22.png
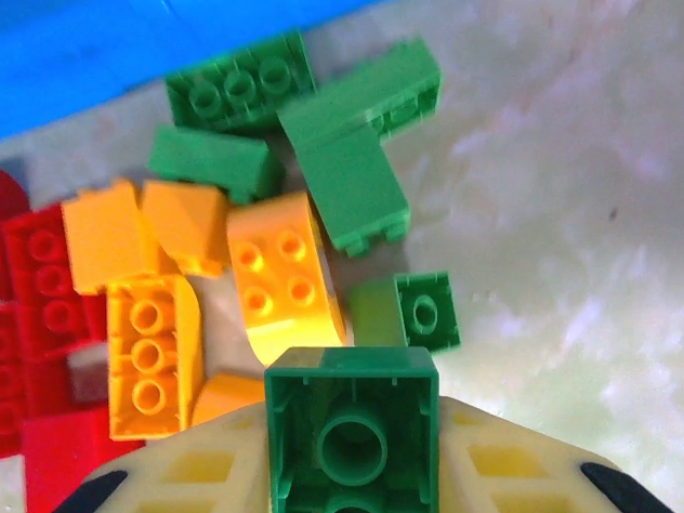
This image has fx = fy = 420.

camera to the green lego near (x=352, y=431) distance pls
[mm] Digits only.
84
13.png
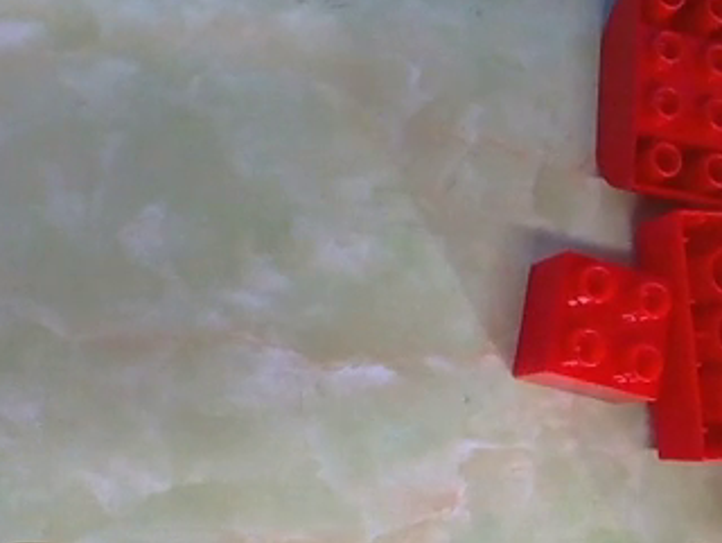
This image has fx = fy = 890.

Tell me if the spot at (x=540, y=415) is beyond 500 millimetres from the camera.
no
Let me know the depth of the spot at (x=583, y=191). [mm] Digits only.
249
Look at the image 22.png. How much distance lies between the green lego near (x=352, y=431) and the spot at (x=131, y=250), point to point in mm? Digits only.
125
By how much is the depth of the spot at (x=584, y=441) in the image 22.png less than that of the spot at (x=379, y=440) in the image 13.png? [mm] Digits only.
56
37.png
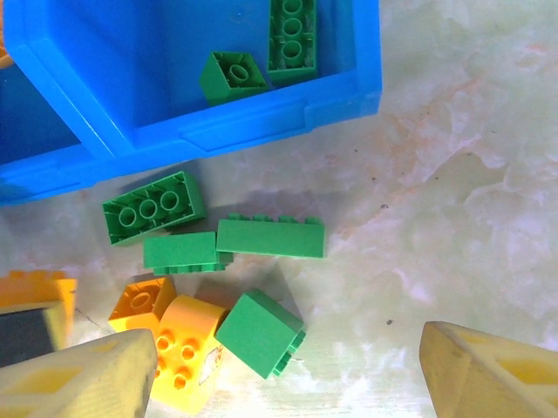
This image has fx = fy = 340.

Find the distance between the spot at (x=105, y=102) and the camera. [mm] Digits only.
176
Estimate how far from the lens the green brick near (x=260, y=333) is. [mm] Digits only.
190
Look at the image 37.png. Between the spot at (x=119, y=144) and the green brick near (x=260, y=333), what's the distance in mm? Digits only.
132
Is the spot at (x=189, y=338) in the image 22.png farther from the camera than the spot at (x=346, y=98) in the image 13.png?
no
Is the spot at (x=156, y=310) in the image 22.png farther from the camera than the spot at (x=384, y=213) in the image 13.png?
no
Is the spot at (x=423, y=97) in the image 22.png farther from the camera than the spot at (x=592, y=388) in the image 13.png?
no
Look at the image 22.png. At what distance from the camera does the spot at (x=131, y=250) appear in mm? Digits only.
167
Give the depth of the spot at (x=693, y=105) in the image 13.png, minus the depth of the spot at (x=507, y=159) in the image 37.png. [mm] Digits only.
33
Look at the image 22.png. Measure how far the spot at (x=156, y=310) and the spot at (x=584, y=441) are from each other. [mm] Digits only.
182
